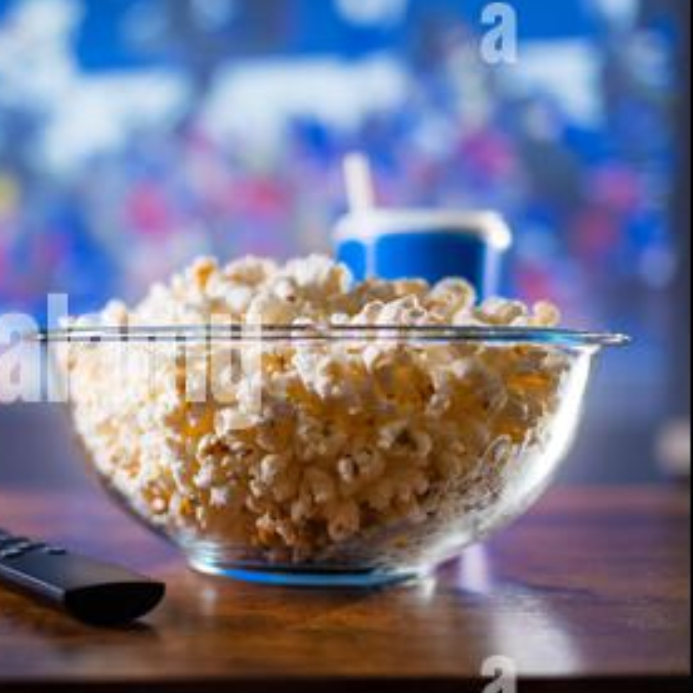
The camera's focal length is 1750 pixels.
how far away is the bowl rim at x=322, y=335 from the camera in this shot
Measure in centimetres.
70.6 centimetres
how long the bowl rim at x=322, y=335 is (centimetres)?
24.5 centimetres
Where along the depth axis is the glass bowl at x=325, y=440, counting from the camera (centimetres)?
70.7 centimetres
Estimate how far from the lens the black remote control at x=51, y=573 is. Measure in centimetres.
70.3 centimetres
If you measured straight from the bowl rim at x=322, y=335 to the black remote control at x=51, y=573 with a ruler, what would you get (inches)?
5.7 inches
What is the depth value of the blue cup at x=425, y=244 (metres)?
0.955 metres
